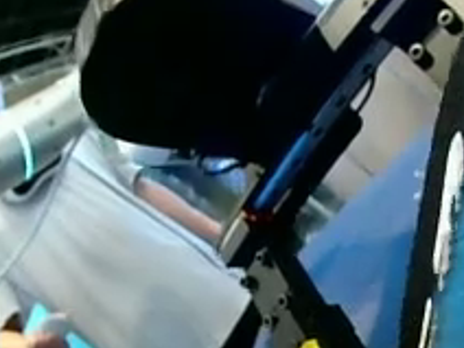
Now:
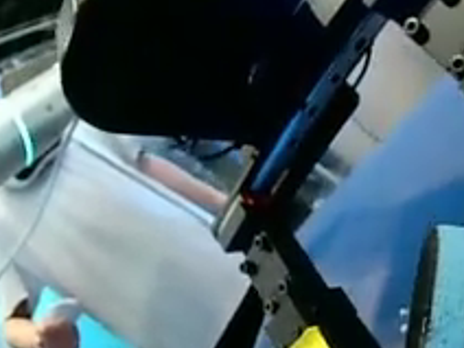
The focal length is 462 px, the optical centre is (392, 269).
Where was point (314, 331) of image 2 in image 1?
[312, 344]
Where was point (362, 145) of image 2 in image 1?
[356, 180]
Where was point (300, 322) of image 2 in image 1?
[300, 335]
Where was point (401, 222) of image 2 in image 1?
[395, 252]
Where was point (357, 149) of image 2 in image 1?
[351, 184]
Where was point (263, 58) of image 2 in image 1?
[273, 78]
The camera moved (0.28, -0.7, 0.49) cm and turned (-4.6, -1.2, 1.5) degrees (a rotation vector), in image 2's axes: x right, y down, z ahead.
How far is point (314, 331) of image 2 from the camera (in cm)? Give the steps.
Same point in image 1: (312, 344)
Lens distortion: small
Corrected for the turn = (312, 344) rotated by (4.6, 1.2, -1.5) degrees = (324, 308)
Shift in y = 308 - 331 = -23 px
Pixels from centre = 308 - 269 = 39 px
Depth = (focal length * move down - pixels from centre * move ahead) / shift = (462 * (-0.7) - 39 * 0.49) / (-23) = (-323.4 - 19.11) / (-23) = -342.51 / (-23) = 14.9 cm
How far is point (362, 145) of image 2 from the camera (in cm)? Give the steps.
Same point in image 1: (356, 180)
Lens distortion: small
Corrected for the turn = (356, 180) rotated by (4.6, 1.2, -1.5) degrees = (362, 142)
Shift in y = 142 - 145 = -3 px, too small to triangulate
Depth ~ 207.3 cm
